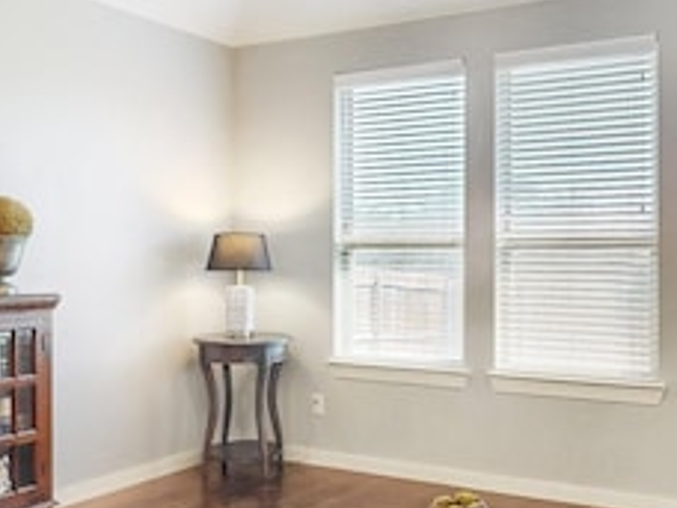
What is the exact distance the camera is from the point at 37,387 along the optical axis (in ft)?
13.3

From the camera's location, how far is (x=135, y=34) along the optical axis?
16.1 feet

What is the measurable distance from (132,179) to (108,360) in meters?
1.02

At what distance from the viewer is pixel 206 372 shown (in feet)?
16.5

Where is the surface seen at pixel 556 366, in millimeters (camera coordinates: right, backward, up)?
(1193, -4076, -612)

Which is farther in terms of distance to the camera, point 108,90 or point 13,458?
point 108,90

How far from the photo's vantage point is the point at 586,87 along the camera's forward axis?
3.94m

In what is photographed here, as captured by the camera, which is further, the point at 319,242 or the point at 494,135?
the point at 319,242

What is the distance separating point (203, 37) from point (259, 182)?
0.95 metres

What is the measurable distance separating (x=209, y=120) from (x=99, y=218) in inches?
38.9

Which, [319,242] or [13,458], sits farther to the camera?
[319,242]

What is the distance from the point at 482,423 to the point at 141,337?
6.64 ft

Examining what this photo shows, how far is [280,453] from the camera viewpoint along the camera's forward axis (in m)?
4.87

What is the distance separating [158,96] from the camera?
5.04 m

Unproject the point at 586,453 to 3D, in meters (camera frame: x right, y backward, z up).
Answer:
(1.32, -3.94, -1.05)

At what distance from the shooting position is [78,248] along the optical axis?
15.3 feet

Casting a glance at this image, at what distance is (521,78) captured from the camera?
4.18 meters

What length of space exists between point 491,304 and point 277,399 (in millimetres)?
1600

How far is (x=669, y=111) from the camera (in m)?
3.63

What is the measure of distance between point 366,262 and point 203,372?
1.23m

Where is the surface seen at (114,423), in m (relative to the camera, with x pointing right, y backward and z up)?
(-1.14, -4.80, -0.93)
